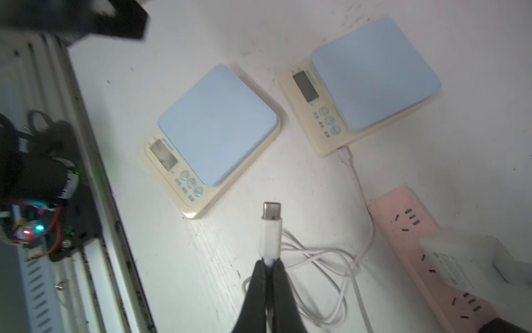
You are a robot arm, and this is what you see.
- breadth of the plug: 1.1 cm
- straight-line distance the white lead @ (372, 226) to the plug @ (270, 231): 19.0 cm
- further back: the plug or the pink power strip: the pink power strip
